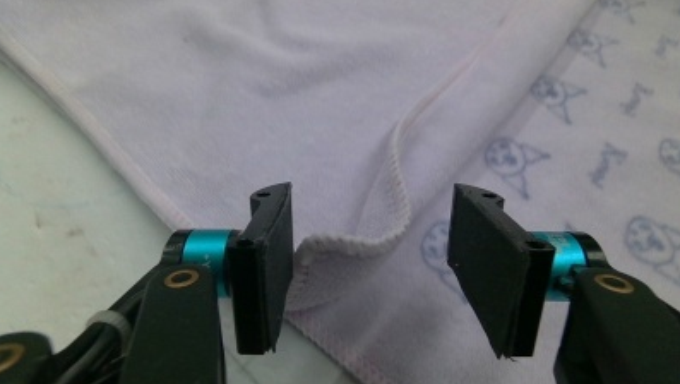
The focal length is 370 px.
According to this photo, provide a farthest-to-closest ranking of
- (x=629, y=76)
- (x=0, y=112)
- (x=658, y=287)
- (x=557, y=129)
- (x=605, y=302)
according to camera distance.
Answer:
(x=629, y=76)
(x=557, y=129)
(x=0, y=112)
(x=658, y=287)
(x=605, y=302)

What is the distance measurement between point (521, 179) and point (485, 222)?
0.095 metres

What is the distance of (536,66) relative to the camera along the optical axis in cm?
20.9

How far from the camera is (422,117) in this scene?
17.6 centimetres

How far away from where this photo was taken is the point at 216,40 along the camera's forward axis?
184 mm

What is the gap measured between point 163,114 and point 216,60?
39mm

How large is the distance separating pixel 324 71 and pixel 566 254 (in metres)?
0.140

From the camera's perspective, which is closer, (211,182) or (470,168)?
(211,182)

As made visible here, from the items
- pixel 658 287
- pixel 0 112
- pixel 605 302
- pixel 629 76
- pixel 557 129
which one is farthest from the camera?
pixel 629 76

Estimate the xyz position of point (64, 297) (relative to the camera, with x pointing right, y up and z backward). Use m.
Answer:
(-0.088, -0.034, -0.116)

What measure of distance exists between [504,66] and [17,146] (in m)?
0.231

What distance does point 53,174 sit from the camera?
139 mm

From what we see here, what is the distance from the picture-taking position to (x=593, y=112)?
0.201m

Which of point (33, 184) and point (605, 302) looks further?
point (33, 184)

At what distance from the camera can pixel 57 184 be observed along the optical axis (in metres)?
0.137

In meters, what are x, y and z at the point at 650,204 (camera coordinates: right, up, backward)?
(0.140, -0.006, -0.168)

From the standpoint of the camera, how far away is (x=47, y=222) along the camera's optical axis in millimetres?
129

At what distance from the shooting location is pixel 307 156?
0.153 meters

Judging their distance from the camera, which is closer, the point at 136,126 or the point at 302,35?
the point at 136,126

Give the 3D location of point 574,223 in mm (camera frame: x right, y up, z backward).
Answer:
(98, -13, -155)

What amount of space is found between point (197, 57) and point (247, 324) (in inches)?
5.84

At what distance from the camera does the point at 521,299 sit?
7.1 centimetres

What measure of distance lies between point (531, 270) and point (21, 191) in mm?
168
